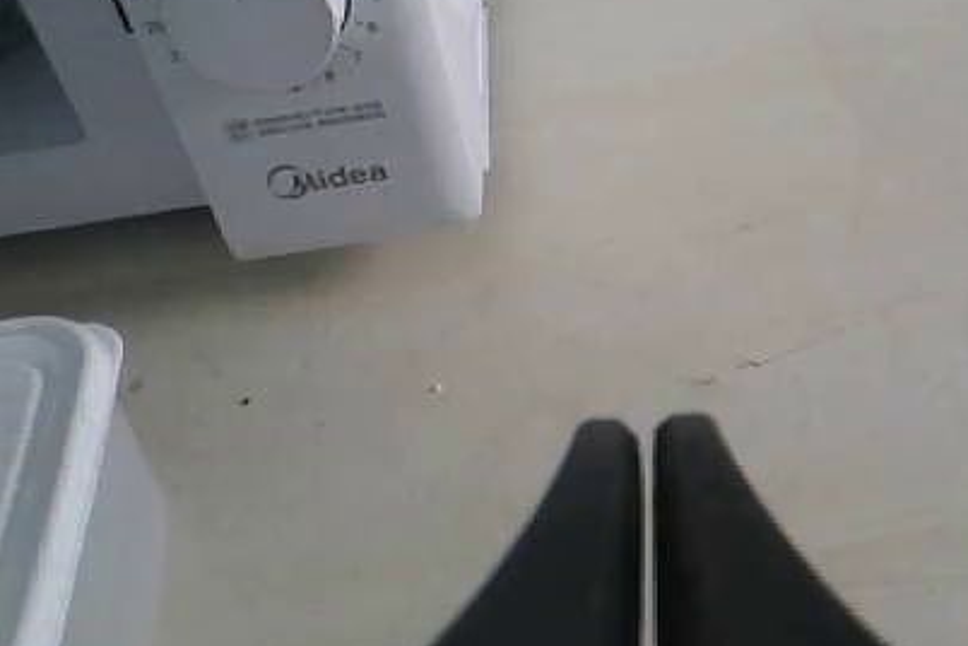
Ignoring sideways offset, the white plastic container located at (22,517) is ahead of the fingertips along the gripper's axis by 12.5 cm.
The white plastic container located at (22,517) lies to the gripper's left.
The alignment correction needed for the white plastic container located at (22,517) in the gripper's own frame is 13.8 cm left and 9.1 cm down.
